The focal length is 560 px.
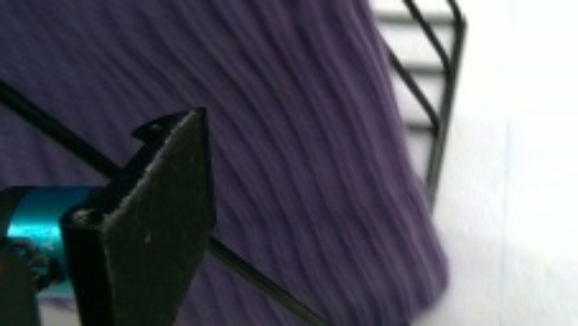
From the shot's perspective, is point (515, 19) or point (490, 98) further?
point (515, 19)

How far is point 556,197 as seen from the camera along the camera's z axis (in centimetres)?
18.6

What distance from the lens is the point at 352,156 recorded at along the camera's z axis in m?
0.121

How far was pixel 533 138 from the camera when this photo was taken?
0.202 meters

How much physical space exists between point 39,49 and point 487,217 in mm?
147

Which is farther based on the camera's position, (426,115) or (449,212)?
(426,115)

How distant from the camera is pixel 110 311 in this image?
2.67 inches

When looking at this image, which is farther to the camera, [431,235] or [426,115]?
[426,115]

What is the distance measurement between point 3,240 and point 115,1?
0.044 metres

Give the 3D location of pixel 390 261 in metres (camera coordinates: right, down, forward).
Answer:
(0.027, 0.025, 0.145)

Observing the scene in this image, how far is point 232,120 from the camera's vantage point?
10.3 centimetres

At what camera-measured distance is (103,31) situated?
0.101 m

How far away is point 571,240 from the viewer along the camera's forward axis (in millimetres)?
176

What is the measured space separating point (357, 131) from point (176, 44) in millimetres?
41

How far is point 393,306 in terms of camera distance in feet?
0.528

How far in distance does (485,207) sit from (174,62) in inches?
5.16

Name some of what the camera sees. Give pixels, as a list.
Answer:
- black wire rack (416, 47)

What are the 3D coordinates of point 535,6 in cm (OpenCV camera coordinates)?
(11.5, -7.3, 24.4)
